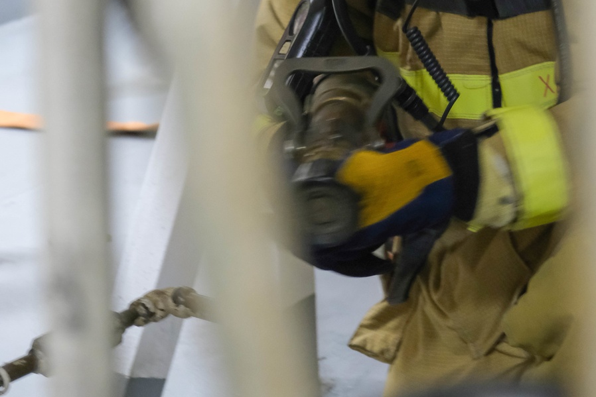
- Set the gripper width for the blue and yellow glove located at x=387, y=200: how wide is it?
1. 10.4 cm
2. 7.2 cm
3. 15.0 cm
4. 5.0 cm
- 1
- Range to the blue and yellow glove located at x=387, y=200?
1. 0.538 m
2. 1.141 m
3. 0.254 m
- 2
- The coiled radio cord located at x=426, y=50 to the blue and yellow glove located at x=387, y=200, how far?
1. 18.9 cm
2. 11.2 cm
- 1
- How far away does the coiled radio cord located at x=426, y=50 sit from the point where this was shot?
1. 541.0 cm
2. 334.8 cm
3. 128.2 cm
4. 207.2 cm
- 3
